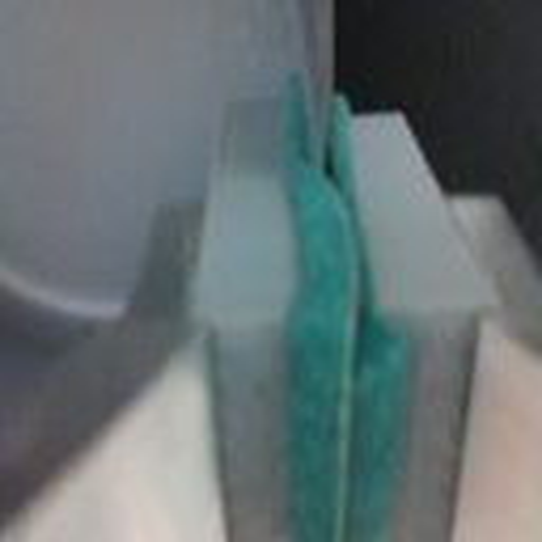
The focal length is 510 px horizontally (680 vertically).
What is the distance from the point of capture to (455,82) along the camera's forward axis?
0.140 metres

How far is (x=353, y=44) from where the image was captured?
138mm

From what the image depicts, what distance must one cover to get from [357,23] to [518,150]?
5.3 cm

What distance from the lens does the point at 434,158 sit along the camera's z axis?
149 millimetres

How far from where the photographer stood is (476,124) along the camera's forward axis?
14.4 centimetres

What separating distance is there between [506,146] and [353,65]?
4.7cm

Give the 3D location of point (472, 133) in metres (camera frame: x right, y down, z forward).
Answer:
(0.056, -0.030, 0.145)

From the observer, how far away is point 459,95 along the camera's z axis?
0.463 ft

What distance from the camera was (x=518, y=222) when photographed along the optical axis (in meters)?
0.156

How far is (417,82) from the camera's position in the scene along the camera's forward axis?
0.462ft

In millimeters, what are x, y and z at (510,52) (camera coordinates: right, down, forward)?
(63, -44, 136)

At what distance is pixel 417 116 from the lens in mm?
145

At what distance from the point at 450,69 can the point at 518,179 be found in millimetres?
33

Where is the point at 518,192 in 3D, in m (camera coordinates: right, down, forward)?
(0.072, -0.018, 0.152)

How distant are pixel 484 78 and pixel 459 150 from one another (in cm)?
1.6

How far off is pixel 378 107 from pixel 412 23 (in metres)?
0.018

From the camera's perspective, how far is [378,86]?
14.2 cm
